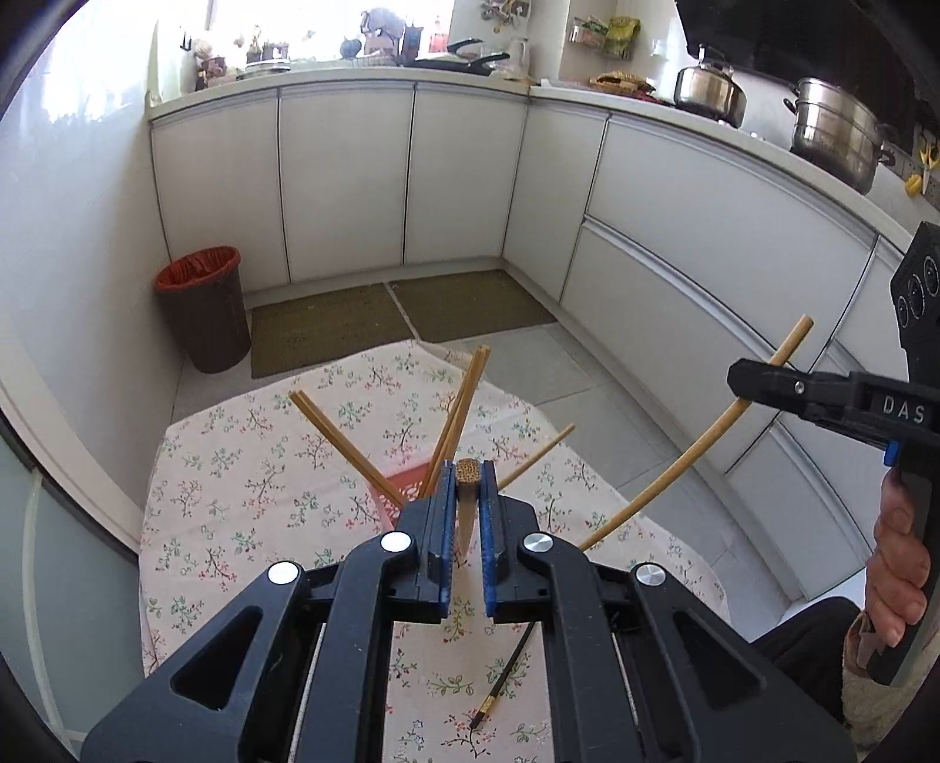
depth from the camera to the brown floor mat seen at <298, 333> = 40.3 inches
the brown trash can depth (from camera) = 27.5 inches
